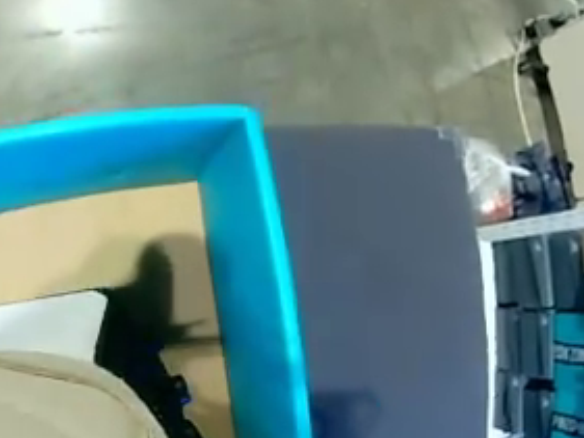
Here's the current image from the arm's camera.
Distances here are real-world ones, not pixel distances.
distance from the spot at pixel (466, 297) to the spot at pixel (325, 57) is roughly 1.18 metres
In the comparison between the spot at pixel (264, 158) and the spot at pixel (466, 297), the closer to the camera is the spot at pixel (264, 158).
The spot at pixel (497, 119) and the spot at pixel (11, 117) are 1.86 metres apart.
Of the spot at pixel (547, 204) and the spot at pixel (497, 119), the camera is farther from the spot at pixel (497, 119).
